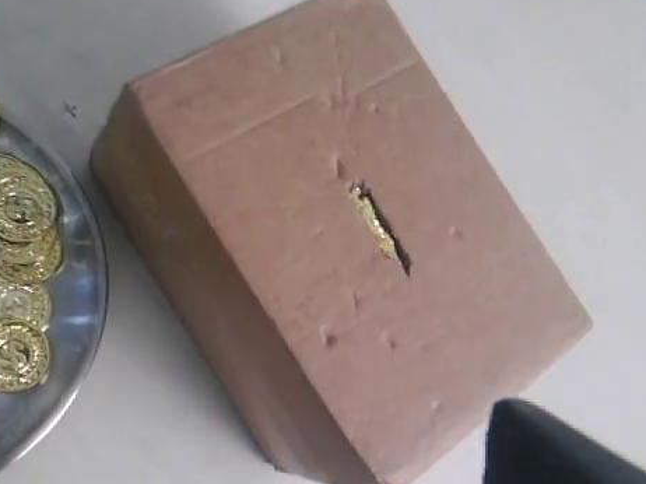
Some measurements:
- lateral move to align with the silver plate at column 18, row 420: Left by 3.8 inches
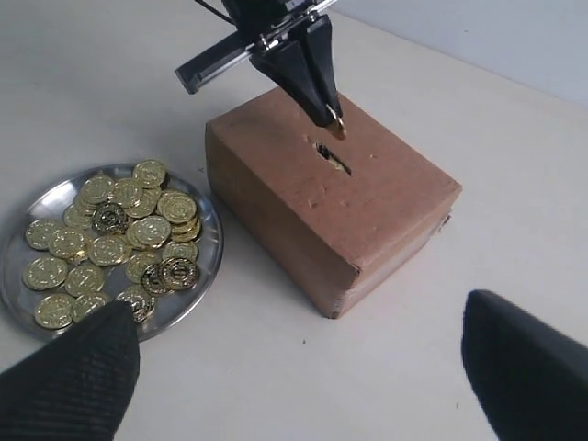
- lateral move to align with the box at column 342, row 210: Right by 1.6 inches
